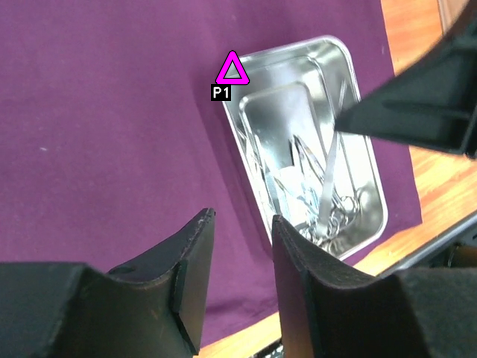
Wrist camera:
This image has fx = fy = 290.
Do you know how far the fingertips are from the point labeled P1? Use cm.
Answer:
17.1 cm
